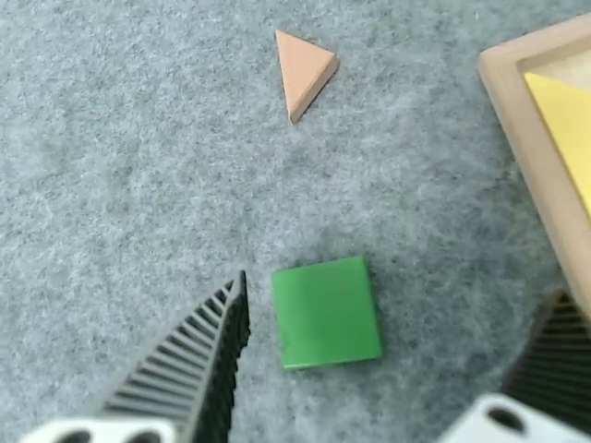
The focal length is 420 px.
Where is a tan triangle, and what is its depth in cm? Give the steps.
Pixel: (304, 65)
Endpoints: (281, 77), (336, 68)
Apparent size = √((336 - 281)² + (77 - 68)²) = 56 px
Actual size ≈ 2.4 cm
Distance from the camera = focal length × actual size / apparent size = 420 × 2.4 / 56 = 18.0 cm
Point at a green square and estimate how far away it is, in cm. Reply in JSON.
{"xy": [328, 313], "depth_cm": 14.5}
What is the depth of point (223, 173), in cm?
18.2
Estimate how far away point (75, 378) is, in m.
0.177
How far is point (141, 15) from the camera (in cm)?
21.8
